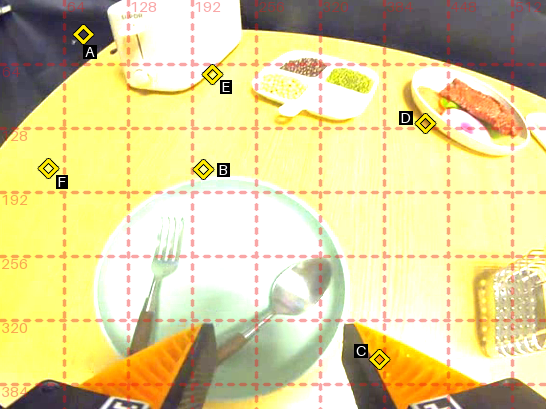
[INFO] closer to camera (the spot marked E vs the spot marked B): spot marked B
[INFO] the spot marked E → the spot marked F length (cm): 29
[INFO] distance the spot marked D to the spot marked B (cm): 30
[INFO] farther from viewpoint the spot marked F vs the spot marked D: spot marked D
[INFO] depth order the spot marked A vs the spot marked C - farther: spot marked A
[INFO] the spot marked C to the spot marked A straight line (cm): 97
